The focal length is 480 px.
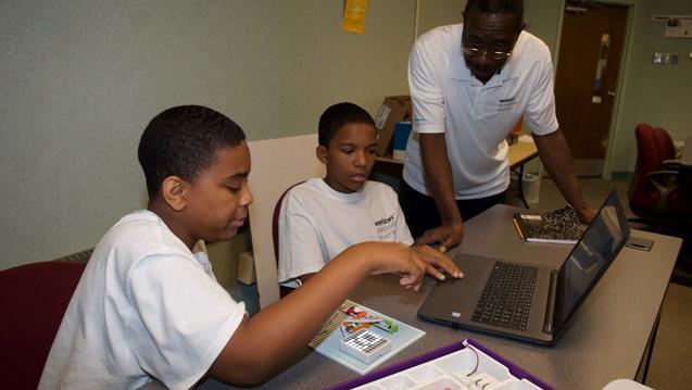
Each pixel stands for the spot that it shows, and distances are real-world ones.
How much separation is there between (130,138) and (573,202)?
1642mm

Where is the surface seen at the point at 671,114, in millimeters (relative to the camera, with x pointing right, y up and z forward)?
(3878, 957, 5684)

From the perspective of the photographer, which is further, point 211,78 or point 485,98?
point 211,78

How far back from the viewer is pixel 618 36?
5.56m

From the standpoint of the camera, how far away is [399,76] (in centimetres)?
333

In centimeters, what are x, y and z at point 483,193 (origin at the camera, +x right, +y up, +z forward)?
(58, 0, 199)

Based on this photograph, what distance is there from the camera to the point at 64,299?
3.07 feet

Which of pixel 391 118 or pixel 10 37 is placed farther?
pixel 391 118

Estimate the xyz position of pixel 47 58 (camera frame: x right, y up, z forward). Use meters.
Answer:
(-0.94, 0.43, 1.50)

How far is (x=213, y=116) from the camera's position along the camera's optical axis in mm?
896

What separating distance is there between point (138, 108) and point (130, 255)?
47.9 inches

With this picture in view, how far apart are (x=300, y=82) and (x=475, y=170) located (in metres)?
1.08

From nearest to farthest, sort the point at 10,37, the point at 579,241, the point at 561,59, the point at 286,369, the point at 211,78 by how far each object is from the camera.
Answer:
the point at 286,369 < the point at 579,241 < the point at 10,37 < the point at 211,78 < the point at 561,59

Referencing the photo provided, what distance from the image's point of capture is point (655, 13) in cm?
557

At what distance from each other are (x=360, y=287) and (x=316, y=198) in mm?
390

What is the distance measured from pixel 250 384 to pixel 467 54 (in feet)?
4.05

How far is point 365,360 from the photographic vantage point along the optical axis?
2.81 ft

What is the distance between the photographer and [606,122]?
5828mm

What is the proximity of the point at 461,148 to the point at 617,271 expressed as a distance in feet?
2.40

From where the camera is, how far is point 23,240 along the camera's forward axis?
1.53 meters

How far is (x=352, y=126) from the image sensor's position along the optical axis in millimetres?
1517

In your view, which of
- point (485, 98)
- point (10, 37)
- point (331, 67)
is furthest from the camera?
point (331, 67)

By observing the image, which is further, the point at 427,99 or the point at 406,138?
the point at 406,138
